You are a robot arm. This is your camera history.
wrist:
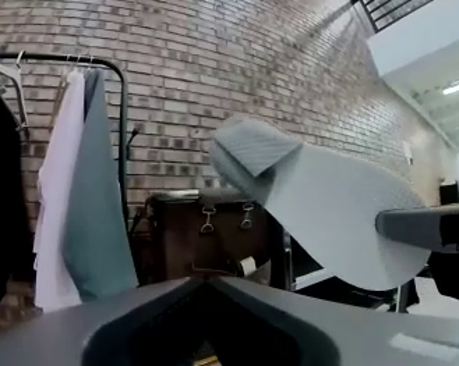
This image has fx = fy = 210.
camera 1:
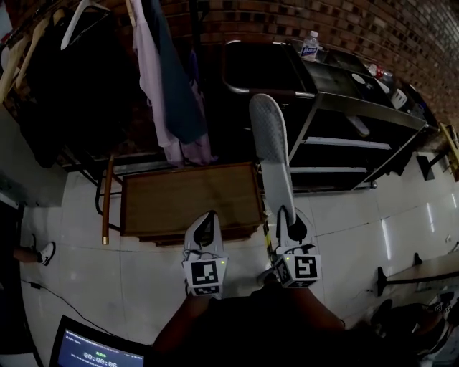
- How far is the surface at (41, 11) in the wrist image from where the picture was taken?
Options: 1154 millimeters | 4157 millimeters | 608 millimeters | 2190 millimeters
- 608 millimeters
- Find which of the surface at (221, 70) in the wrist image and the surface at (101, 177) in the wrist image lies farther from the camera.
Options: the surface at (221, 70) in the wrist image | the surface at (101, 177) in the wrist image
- the surface at (221, 70) in the wrist image
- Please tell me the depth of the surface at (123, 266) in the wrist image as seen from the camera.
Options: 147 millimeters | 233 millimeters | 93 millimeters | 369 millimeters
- 369 millimeters
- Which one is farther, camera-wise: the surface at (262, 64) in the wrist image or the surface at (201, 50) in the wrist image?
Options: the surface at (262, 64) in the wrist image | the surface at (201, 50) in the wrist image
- the surface at (262, 64) in the wrist image
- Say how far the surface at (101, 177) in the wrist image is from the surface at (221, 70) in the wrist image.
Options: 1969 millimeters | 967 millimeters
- 967 millimeters
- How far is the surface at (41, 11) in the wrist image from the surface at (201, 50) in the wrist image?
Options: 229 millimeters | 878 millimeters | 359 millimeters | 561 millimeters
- 878 millimeters
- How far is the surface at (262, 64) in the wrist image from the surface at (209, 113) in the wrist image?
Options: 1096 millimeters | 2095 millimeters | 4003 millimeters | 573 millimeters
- 573 millimeters
